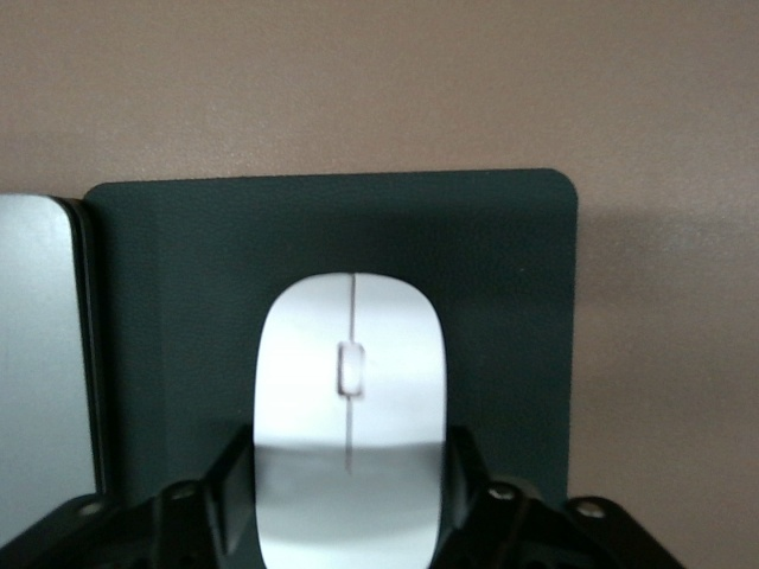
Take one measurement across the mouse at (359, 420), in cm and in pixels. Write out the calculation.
Physical span ≈ 5.8 cm
Edge pixels: (253, 420), (445, 420)
Span in pixels = 445 - 253 = 192 px
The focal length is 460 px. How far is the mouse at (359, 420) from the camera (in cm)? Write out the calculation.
Distance from the camera = focal length * physical span / span in pixels = 460 * 5.8 / 192 = 13.9 cm
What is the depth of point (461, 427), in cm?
15.7
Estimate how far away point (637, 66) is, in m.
0.145
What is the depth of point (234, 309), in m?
0.154
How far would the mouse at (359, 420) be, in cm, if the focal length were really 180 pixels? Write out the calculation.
Distance from the camera = focal length * physical span / span in pixels = 180 * 5.8 / 192 = 5.4 cm
